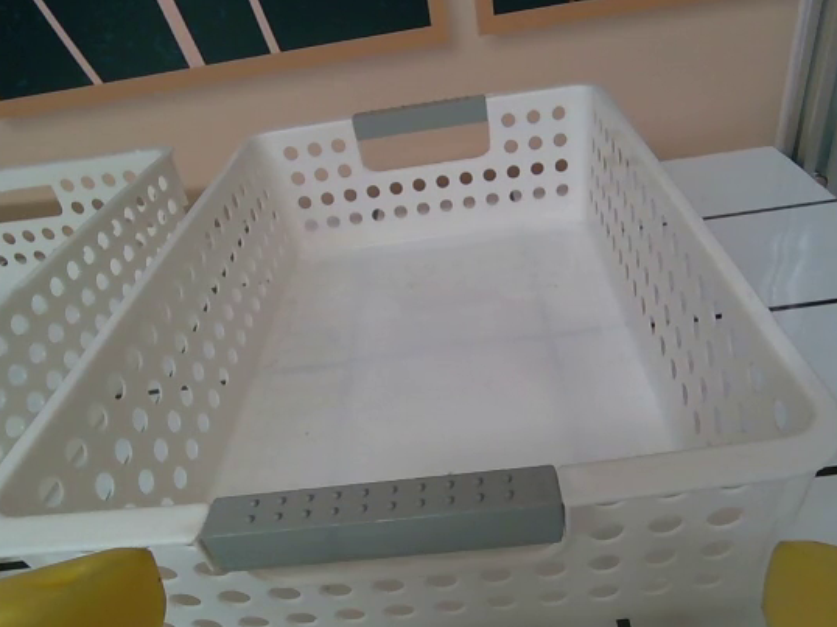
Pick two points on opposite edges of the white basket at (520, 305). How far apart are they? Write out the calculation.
True size ≈ 20.6 cm
Edge pixels: (53, 397), (783, 336)
Size in the image = sqrt((783 - 53)^2 + (397 - 336)^2) = 733 px
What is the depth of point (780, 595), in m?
0.089
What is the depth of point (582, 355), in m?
0.287
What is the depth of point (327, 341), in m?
0.324
